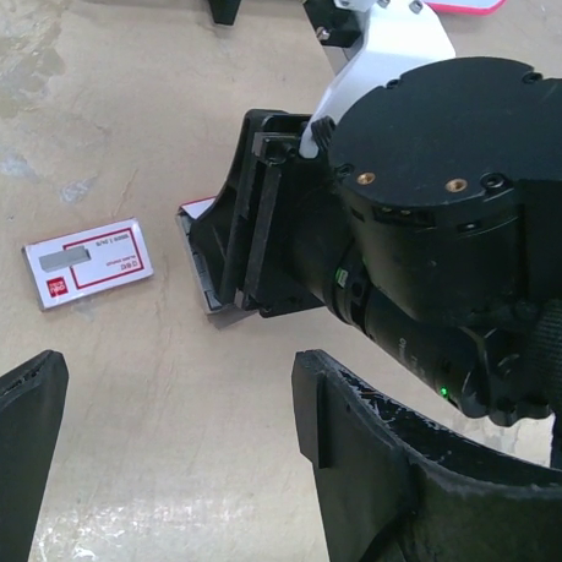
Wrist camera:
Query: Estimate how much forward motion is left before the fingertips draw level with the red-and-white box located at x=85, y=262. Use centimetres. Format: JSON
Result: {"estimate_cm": 12.9}
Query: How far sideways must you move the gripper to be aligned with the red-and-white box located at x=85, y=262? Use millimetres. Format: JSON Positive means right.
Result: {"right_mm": -66}
